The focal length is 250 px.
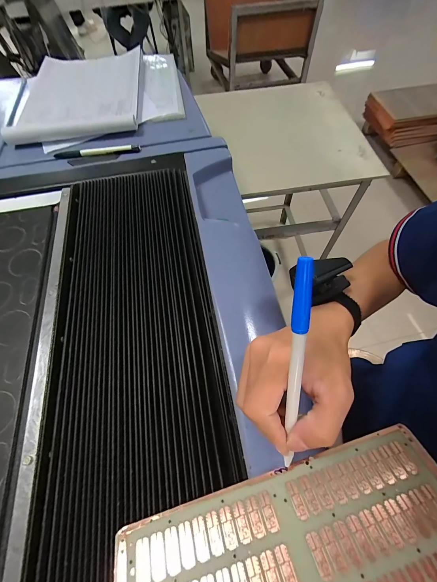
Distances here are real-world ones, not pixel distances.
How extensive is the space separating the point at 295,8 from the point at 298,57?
353 mm

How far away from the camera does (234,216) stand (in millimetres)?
398

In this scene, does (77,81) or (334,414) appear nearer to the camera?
(334,414)

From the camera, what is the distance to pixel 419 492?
7.39 inches

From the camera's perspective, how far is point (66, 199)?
0.363 metres

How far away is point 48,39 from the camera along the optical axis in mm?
1482

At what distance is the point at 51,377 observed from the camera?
0.251 meters

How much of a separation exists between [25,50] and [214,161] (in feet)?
8.094

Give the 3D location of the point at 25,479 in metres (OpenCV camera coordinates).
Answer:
(-0.164, 0.160, 0.209)

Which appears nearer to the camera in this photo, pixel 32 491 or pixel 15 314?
pixel 32 491

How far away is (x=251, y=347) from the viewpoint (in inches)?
8.18

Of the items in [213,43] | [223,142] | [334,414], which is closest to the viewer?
[334,414]

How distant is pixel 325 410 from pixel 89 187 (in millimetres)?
414

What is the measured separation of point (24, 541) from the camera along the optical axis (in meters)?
0.189

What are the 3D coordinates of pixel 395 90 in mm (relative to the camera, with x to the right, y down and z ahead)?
(1370, -1554, 1907)

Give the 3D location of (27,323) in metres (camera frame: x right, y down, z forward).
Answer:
(-0.217, 0.037, 0.281)

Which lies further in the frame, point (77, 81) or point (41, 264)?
point (77, 81)

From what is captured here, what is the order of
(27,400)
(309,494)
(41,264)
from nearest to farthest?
1. (309,494)
2. (27,400)
3. (41,264)

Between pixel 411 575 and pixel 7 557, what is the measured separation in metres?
0.288

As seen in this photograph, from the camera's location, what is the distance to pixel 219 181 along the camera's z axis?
0.406m

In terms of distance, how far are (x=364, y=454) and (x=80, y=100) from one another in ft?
2.227

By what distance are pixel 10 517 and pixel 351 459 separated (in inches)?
11.18

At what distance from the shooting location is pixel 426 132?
1670 mm
